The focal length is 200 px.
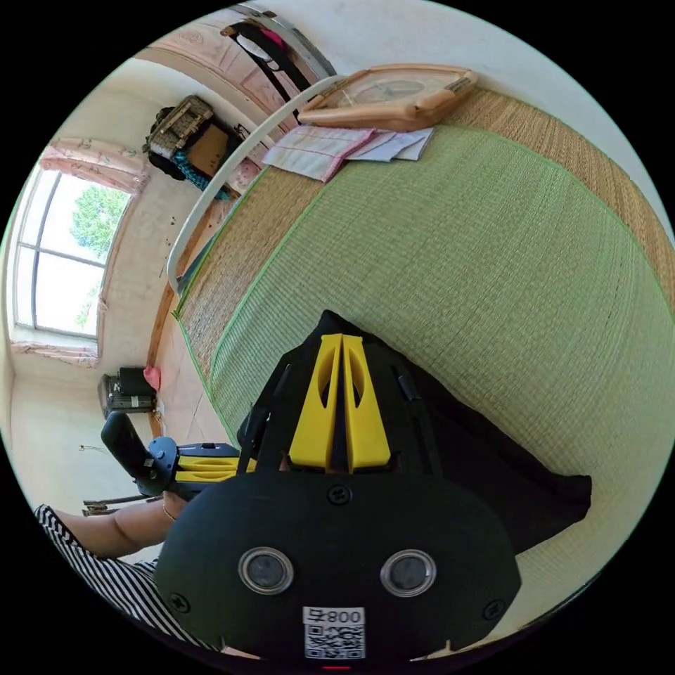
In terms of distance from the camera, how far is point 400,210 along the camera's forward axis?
25.2 centimetres

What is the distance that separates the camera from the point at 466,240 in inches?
8.16

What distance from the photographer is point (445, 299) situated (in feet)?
0.715

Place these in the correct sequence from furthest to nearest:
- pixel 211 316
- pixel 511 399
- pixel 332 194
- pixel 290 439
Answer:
pixel 211 316 → pixel 332 194 → pixel 511 399 → pixel 290 439

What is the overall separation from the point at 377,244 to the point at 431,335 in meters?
0.150

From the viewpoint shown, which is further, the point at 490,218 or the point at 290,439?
the point at 490,218

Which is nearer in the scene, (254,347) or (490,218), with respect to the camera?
(490,218)

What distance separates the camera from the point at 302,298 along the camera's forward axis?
0.313 m

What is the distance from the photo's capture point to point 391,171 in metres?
0.263

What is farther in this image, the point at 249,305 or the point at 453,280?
the point at 249,305

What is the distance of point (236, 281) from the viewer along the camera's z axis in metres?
0.408

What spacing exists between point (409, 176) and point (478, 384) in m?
0.328

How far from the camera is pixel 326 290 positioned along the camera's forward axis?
0.295m

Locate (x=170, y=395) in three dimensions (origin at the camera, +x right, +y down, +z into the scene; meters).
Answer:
(-2.312, 0.727, 2.039)

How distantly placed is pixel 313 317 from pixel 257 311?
133 millimetres

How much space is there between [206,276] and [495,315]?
2.181 feet

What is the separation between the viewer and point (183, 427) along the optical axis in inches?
70.69

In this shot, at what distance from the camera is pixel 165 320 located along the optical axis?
2.328m

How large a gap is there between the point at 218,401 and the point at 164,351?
2990 mm

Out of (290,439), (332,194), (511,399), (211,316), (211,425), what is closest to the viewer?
(290,439)

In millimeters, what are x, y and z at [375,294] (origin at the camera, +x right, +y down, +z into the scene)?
(47, -63, 259)

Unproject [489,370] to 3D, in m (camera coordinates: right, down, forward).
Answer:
(0.169, 0.032, 0.187)

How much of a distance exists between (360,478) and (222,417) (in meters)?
0.414
